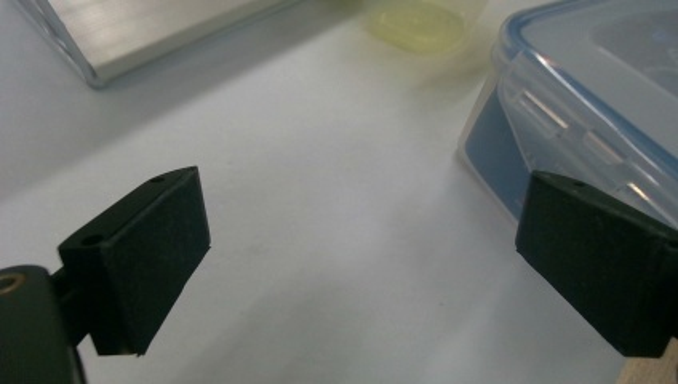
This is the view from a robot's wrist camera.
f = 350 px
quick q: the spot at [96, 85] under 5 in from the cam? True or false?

false

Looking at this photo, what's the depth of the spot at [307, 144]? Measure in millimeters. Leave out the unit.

179

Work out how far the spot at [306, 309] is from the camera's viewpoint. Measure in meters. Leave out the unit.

0.132

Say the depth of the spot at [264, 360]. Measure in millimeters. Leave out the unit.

121

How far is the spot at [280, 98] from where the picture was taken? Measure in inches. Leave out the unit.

7.8

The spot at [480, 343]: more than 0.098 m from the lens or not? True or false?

true

